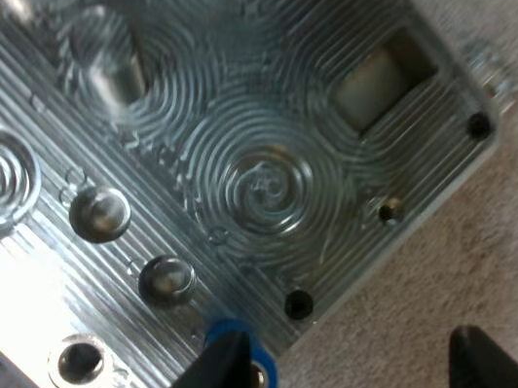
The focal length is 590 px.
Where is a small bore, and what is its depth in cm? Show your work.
Location: (81, 362)
Edges: (80, 343), (80, 384)
Size in the image = 384 - 343 = 41 px
Physical size ≈ 1.3 cm
Distance = focal length × physical size / size in the image = 590 × 1.3 / 41 = 18.7 cm
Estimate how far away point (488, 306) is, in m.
0.29
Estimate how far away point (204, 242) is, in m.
0.20
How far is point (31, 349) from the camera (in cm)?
18.8
